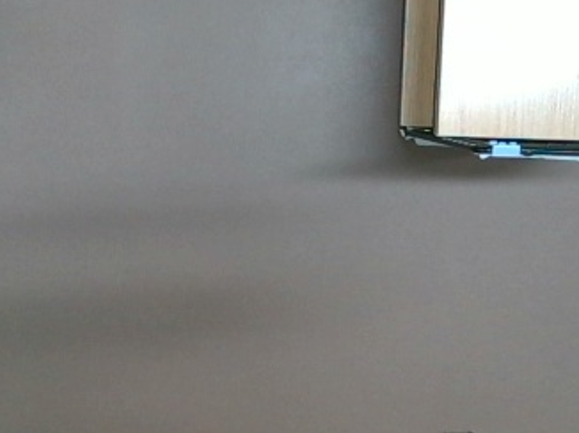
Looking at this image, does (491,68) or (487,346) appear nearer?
(491,68)

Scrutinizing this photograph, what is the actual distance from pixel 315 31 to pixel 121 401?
39.2 centimetres

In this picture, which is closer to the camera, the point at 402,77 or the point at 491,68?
the point at 491,68

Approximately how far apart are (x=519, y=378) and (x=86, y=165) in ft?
1.486

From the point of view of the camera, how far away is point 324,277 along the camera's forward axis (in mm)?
639

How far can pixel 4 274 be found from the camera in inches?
25.07

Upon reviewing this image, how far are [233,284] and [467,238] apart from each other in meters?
0.221

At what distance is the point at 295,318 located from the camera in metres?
0.645

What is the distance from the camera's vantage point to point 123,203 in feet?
2.058

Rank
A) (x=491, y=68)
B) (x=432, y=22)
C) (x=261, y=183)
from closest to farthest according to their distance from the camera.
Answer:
(x=491, y=68) → (x=432, y=22) → (x=261, y=183)

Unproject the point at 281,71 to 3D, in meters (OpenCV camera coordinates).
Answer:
(-0.007, -0.130, 0.610)

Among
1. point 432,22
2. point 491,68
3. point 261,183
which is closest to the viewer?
point 491,68

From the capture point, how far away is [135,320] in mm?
644

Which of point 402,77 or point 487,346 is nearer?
point 402,77

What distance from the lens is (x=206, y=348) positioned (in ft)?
2.130

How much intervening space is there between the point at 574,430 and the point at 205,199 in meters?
0.419

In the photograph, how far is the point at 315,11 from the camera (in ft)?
1.975

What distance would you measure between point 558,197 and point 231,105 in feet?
1.022

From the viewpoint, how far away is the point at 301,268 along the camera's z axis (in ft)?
2.093

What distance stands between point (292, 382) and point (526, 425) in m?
0.230

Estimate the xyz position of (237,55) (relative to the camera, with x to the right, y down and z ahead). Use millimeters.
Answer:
(-47, -144, 607)

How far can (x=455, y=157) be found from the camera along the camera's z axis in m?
0.623

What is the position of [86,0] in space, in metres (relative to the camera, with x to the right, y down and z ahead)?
(-0.180, -0.191, 0.599)
